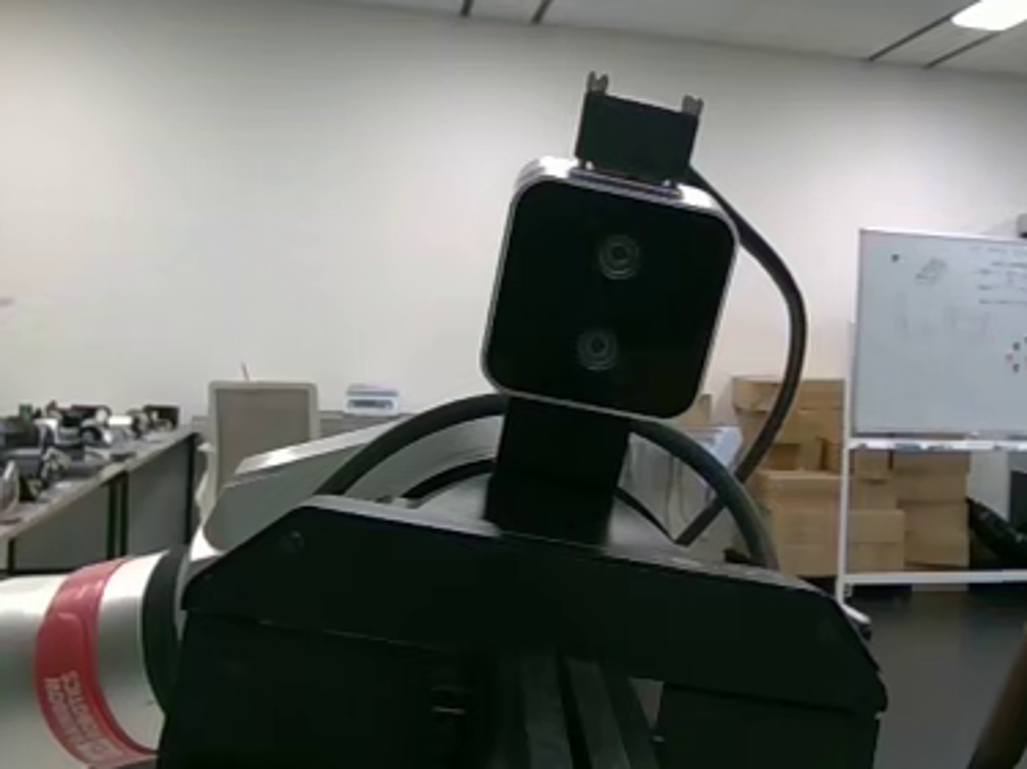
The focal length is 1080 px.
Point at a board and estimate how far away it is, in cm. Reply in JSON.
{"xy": [927, 337], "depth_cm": 488.6}
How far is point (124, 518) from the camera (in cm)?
420.4
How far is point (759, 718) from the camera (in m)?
0.177
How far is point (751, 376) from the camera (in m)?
5.535
